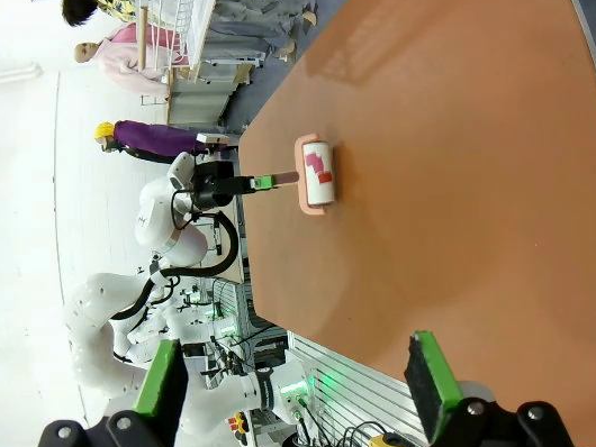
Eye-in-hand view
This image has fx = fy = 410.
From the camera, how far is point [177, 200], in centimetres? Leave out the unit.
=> 80.6
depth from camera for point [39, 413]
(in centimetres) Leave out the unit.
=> 375.0
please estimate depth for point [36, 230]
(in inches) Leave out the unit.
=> 162.0
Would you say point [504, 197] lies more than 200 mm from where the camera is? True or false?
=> True.
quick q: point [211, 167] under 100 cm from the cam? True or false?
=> True.
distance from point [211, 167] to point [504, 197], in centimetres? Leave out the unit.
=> 57.8
